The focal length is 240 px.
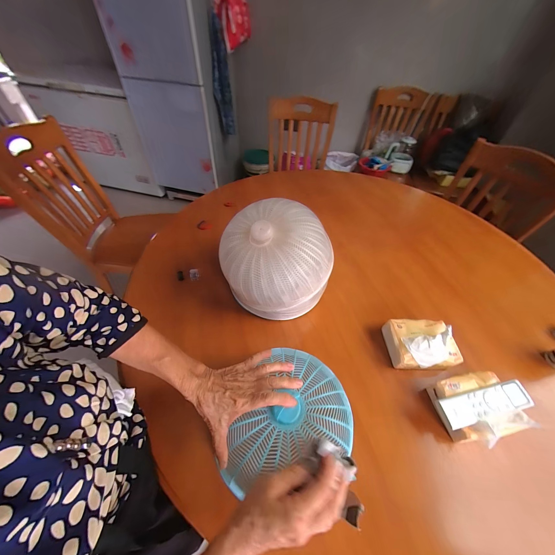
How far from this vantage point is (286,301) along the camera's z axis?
475 millimetres

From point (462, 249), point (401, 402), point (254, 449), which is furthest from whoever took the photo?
point (462, 249)

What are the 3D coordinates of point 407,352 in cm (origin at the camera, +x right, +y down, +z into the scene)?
(25.9, 15.0, 47.0)

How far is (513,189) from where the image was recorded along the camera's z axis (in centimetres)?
104.8

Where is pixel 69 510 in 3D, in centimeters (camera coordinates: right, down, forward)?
(-17.6, 19.7, 19.9)

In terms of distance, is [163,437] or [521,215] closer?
[163,437]

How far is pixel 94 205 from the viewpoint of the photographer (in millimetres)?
1169

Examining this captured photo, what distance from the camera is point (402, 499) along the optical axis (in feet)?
1.215

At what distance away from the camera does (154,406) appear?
43.8 centimetres

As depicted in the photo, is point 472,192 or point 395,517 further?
point 472,192

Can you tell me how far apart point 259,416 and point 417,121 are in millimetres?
2339

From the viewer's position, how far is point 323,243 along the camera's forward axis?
1.534ft

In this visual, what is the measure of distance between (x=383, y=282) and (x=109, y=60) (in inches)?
83.74

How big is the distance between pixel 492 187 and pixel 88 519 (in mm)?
1565

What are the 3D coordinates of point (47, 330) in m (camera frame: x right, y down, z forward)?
(-0.248, 0.057, 0.255)

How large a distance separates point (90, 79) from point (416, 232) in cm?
233.4

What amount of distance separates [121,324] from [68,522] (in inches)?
7.50

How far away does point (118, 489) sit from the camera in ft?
0.945

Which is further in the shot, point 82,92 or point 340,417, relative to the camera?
point 82,92

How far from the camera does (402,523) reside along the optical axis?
351 millimetres

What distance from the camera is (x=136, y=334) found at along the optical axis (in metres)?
0.328

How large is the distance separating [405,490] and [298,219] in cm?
48.9

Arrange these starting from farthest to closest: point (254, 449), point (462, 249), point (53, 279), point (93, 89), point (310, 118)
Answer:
point (93, 89) → point (310, 118) → point (462, 249) → point (254, 449) → point (53, 279)
